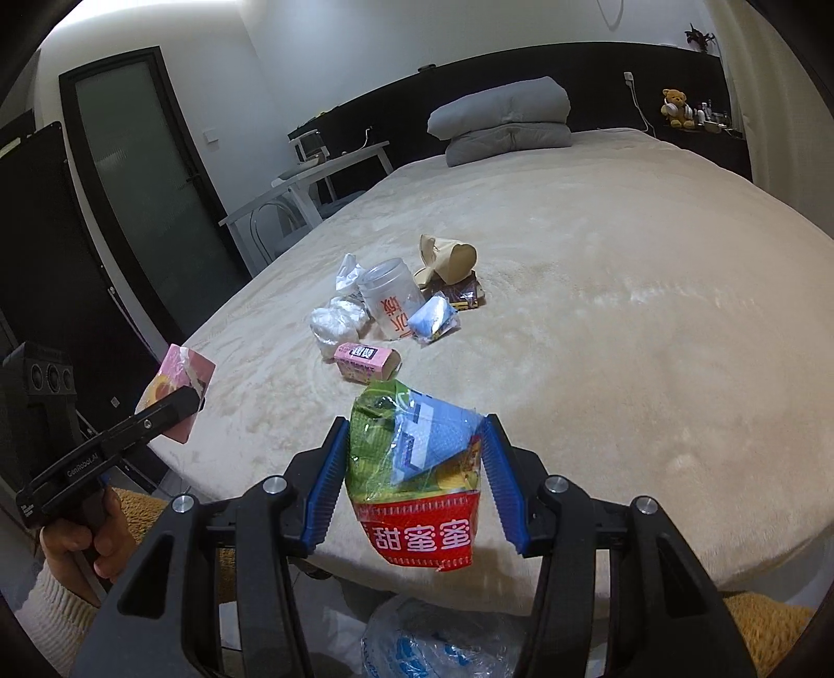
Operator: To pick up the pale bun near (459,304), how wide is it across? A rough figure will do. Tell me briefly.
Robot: I'd need a view that shows the pale bun, and this one doesn't.
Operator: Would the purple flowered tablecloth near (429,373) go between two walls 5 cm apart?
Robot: I can't find the purple flowered tablecloth in this picture.
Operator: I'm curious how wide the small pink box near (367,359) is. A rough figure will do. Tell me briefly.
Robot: The small pink box near (367,359) is roughly 4 cm across.
